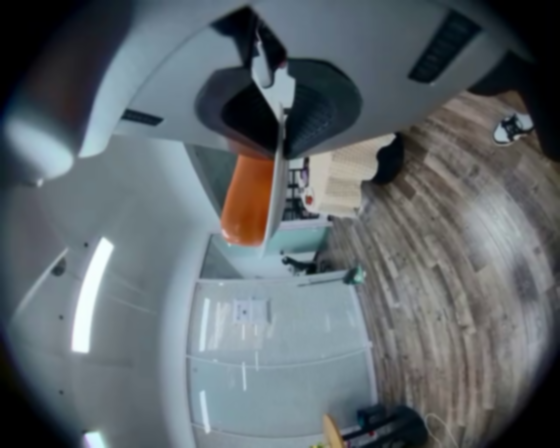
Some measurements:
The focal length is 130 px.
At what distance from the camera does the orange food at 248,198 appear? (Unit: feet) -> 0.4 feet.
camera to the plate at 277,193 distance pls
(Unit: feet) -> 0.3 feet.
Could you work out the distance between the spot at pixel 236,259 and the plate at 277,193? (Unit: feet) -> 9.7 feet.
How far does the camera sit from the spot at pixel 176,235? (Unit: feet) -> 6.9 feet.
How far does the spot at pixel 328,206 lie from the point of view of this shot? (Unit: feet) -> 2.6 feet.
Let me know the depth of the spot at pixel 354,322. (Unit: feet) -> 4.0 feet.
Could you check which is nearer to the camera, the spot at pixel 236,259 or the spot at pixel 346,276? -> The spot at pixel 346,276.
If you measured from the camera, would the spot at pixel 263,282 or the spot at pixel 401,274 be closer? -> The spot at pixel 401,274.
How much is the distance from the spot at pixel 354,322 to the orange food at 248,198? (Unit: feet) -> 6.0 feet.
